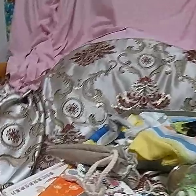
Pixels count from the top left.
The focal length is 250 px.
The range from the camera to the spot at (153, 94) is 70.4 centimetres.
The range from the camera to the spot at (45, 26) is 123.9 centimetres.
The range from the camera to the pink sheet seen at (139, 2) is 110.9 centimetres.
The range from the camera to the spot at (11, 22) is 125.7 centimetres.
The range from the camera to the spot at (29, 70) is 98.8 centimetres.
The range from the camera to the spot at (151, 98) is 70.2 centimetres.
